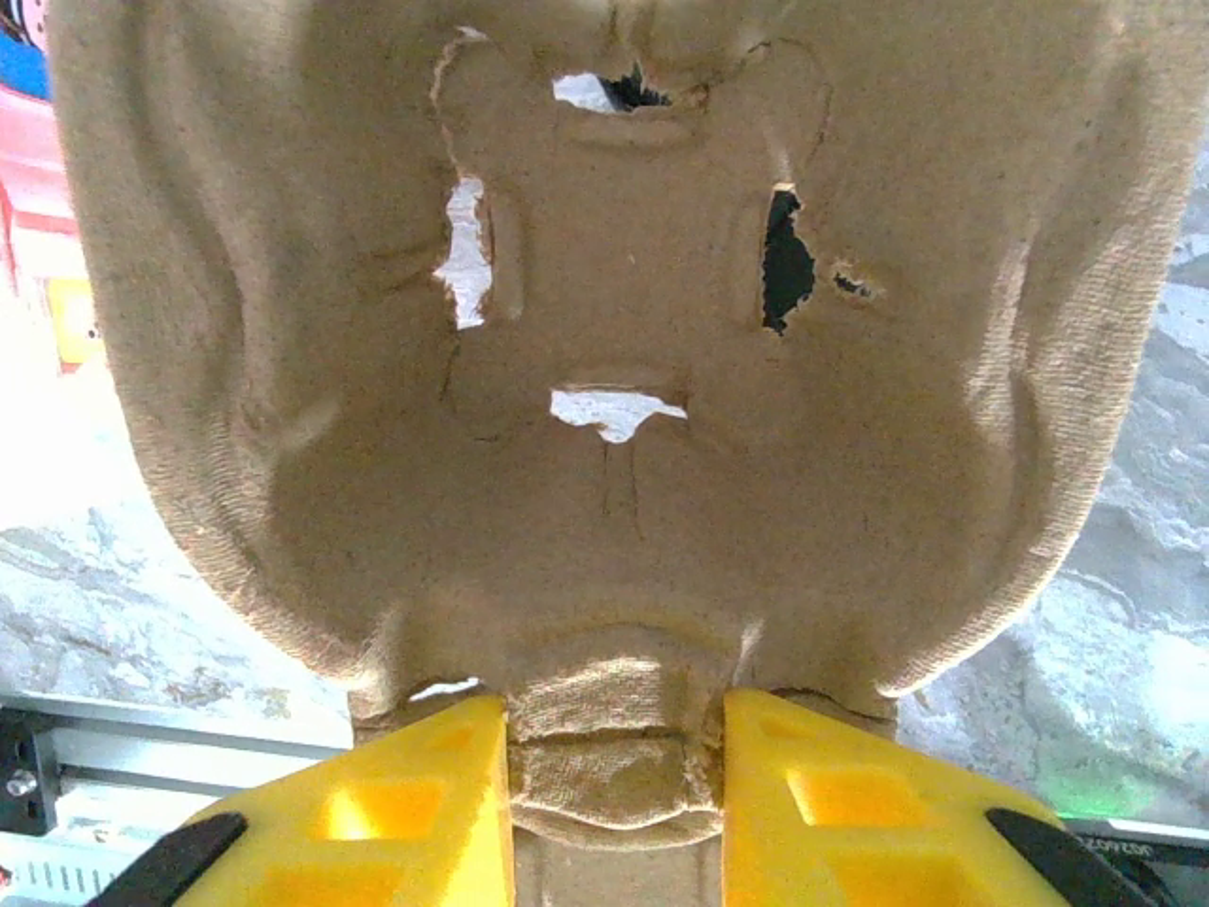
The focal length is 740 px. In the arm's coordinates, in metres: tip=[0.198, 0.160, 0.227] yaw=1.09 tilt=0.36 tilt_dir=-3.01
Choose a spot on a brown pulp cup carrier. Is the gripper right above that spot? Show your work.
Brown pulp cup carrier: pixel (605, 341)
Going straight down, the gripper lands at: (615, 733)
Offset right in the picture ≈ -0.003 m
Offset up in the picture ≈ 0.049 m
Picture right, in the arm's axes = (cos(yaw), sin(yaw)) = (cos(1.09), sin(1.09)) = (0.462, 0.887)
Picture up, in the arm's axes = (-sin(yaw), cos(yaw)) = (-0.887, 0.462)
Move = offset right × picture right + offset up × picture up = -0.003 × (0.462, 0.887) + 0.049 × (-0.887, 0.462) = (-0.045, 0.020) m
Goal = tip + move = (0.198, 0.160) + (-0.045, 0.020) = (0.153, 0.180) m
Distance to move = √((-0.045)² + 0.020²) = 0.049 m
Lined up (within 0.02 m)? 0.049 ≥ 0.02, so no
